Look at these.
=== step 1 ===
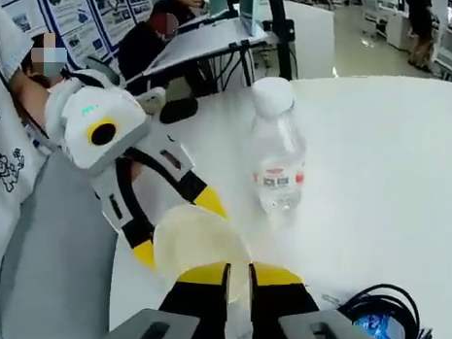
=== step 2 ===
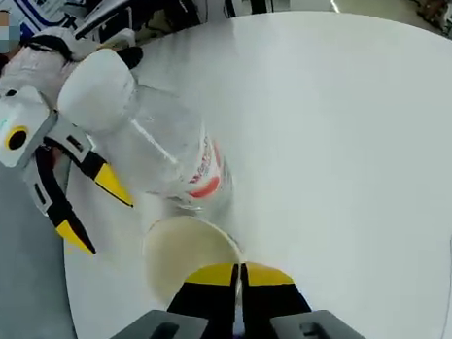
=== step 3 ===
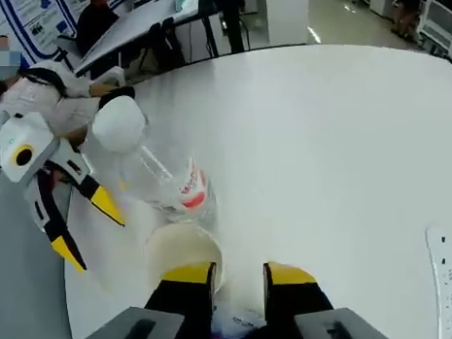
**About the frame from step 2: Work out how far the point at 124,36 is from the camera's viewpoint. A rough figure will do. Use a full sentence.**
The distance from the camera to the point at 124,36 is 73 cm.

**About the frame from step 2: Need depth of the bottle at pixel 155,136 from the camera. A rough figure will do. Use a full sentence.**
From the lens, the bottle at pixel 155,136 is about 9 cm away.

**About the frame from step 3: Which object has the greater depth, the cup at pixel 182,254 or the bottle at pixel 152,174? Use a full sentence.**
Comparing the cup at pixel 182,254 with the bottle at pixel 152,174, the object at greater depth is the cup.

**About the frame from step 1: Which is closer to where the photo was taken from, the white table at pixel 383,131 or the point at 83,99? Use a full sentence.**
Between the white table at pixel 383,131 and the point at 83,99, the lens is nearest to the point at 83,99.

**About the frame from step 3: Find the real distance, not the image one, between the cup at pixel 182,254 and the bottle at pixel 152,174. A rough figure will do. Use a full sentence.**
The real-world distance between the cup at pixel 182,254 and the bottle at pixel 152,174 is approximately 8 cm.

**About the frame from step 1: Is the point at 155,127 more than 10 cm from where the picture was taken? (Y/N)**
Y.

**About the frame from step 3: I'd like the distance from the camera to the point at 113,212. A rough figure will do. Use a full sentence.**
The point at 113,212 is at a depth of 19 cm.

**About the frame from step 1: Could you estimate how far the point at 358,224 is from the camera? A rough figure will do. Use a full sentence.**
The point at 358,224 is at a depth of 22 cm.

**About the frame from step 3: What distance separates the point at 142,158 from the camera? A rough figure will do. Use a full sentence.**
In camera coordinates, the point at 142,158 has a depth of 12 cm.

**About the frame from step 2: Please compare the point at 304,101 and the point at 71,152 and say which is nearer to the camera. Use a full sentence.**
Between the point at 304,101 and the point at 71,152, the one that comes first in depth is the point at 71,152.

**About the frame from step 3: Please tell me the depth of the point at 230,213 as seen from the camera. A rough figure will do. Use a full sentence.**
The point at 230,213 lies at roughly 25 cm from the camera.

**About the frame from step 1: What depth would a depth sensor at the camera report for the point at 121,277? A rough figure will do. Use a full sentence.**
The point at 121,277 is at a depth of 25 cm.

